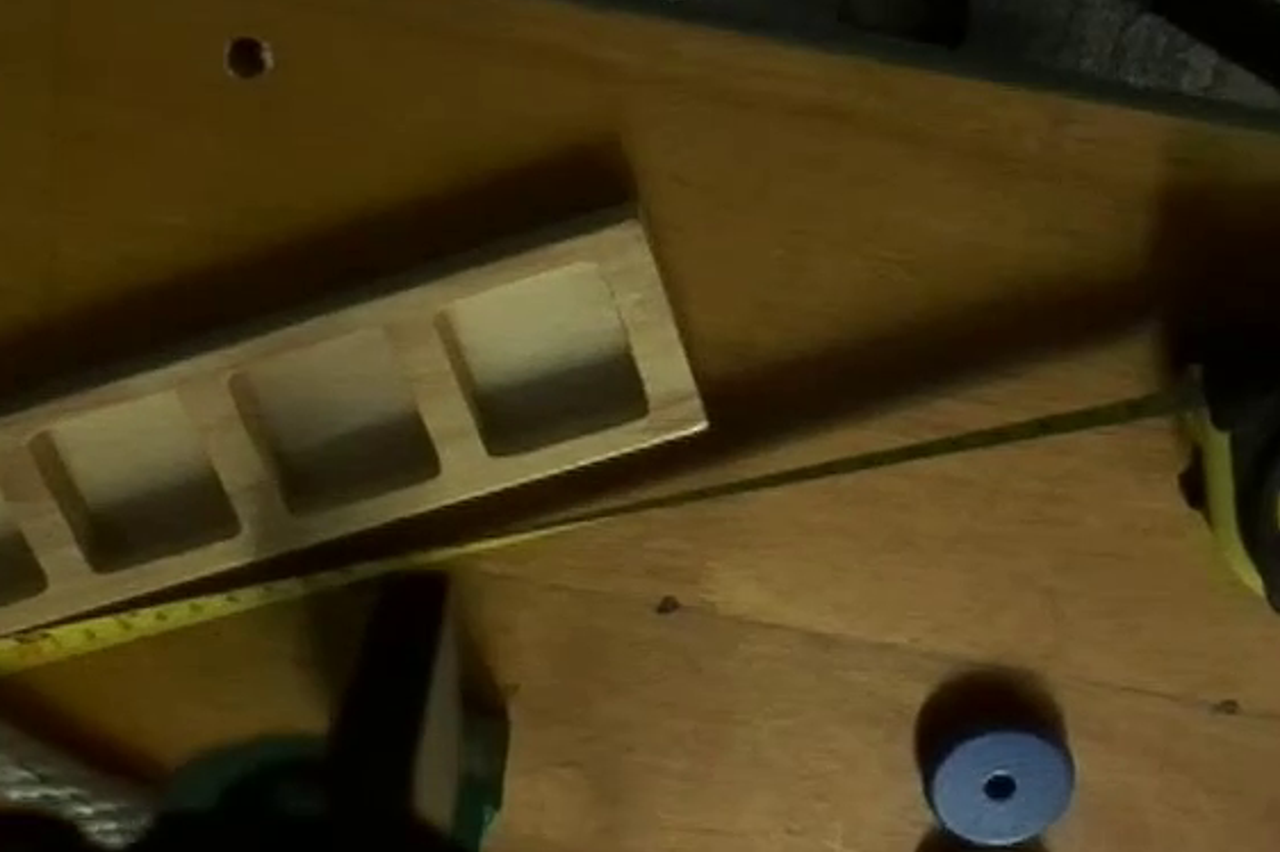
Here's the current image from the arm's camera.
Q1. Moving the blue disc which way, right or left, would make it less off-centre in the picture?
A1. left

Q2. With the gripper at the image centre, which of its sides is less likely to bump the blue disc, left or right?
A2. left

